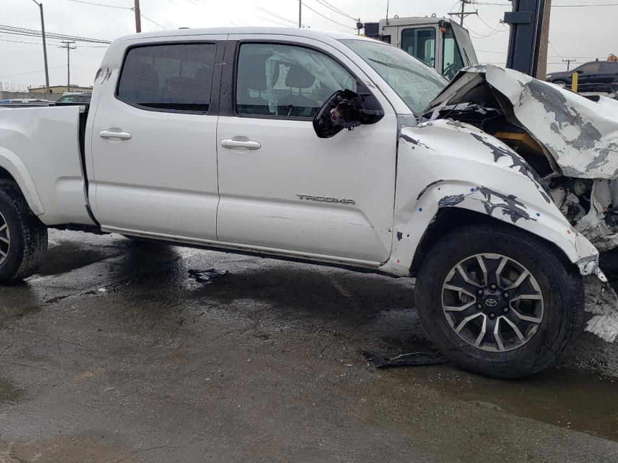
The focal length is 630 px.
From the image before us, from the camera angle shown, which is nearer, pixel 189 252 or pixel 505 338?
pixel 505 338

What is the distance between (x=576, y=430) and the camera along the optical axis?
3.13 m

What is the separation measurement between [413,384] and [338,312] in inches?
51.1

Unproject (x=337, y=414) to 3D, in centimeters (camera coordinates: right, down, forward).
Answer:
(15, 94, 327)

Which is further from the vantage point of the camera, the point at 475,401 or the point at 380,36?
the point at 380,36

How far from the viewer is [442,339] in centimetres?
372

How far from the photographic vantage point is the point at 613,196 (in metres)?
3.62

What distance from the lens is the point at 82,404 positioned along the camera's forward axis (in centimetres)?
336

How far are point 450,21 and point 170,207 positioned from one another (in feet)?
29.2

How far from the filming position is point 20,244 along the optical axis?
519cm

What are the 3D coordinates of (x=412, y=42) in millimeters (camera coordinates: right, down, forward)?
(1950, -3569, 11922)

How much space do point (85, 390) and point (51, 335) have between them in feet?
3.17

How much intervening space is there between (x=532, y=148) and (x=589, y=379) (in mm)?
1383

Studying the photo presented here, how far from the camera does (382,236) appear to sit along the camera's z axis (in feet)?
12.6

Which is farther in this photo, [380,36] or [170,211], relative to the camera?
[380,36]

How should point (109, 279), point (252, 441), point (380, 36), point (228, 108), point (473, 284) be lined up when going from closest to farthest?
point (252, 441) < point (473, 284) < point (228, 108) < point (109, 279) < point (380, 36)

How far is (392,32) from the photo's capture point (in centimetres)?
1197

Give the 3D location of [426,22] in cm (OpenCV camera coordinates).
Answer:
(216, -384, 1161)

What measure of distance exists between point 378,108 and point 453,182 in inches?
26.1

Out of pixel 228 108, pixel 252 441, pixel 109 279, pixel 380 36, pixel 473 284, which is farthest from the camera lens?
pixel 380 36

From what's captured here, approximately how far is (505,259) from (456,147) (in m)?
0.68

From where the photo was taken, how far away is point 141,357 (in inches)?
156

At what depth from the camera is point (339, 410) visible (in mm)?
3321
